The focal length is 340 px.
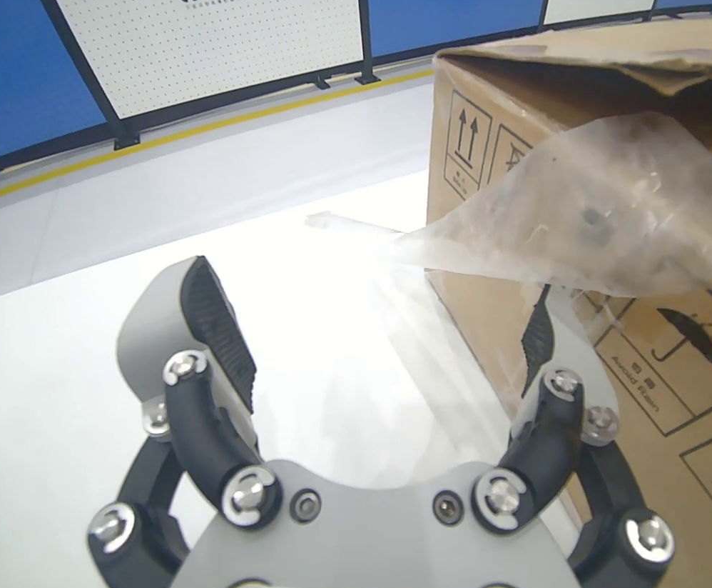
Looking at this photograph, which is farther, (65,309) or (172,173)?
(172,173)

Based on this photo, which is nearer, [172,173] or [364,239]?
[364,239]

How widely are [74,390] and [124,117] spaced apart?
82.05 inches

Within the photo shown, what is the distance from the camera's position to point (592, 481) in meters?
0.075

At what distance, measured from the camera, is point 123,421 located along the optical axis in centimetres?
23.0

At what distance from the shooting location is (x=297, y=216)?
0.340 m

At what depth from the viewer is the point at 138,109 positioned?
5.755ft

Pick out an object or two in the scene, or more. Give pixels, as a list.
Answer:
- box [694,333]

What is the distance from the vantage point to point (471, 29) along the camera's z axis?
6.996 ft

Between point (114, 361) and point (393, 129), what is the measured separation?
170.4cm

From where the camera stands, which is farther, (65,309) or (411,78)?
(411,78)

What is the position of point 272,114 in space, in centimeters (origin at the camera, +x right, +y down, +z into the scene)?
(-48.1, -102.2, 188.3)

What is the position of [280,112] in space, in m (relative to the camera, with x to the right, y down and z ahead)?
(-0.440, -1.044, 1.899)

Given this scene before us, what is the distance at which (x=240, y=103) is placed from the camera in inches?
77.84

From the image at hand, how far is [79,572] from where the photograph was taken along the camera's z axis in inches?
7.14

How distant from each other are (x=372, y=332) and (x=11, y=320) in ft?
1.018

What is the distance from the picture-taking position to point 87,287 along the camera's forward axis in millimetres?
305

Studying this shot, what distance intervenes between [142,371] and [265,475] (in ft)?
0.143
